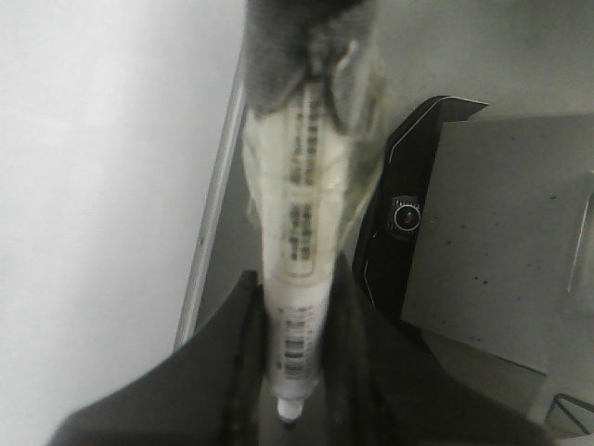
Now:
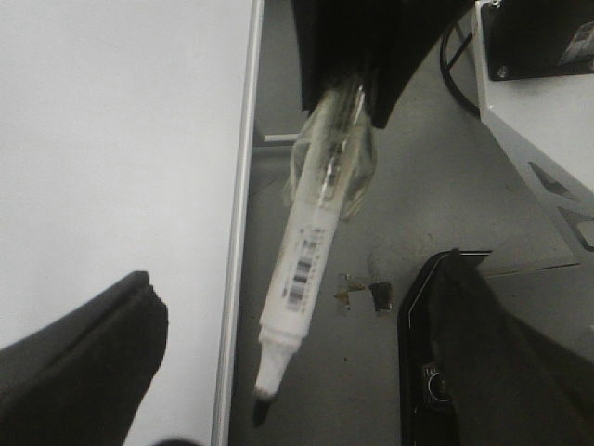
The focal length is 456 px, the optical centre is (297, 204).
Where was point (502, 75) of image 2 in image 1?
out of view
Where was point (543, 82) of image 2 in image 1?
out of view
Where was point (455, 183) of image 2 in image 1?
[475, 25]
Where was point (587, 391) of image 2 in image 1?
on the gripper
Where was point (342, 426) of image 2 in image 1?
hidden
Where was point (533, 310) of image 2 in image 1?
[531, 155]
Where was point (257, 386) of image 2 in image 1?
moved
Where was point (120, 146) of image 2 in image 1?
out of view
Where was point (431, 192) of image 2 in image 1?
[447, 30]
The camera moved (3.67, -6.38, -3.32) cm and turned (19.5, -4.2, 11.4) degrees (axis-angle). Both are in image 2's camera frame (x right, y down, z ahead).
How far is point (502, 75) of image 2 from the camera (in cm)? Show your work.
In image 1: out of view, so can't triangulate
Depth by eye ≈ 39.7 cm
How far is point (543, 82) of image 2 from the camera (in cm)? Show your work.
In image 1: out of view, so can't triangulate
Depth by eye ≈ 39.9 cm
